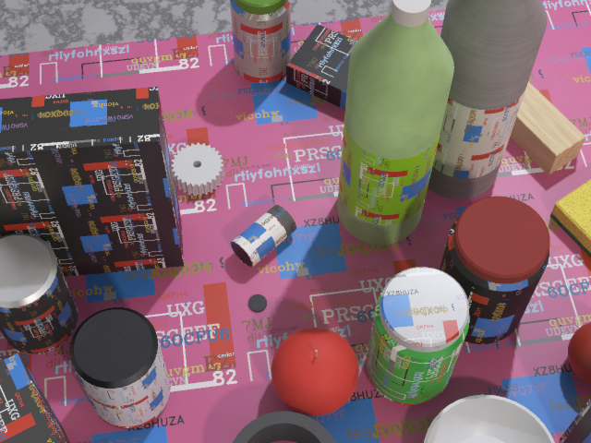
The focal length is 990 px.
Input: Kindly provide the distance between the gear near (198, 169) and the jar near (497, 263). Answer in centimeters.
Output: 34
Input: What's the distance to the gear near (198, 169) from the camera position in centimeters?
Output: 103
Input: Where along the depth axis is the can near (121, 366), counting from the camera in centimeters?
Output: 82
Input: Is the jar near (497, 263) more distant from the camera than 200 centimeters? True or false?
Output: False
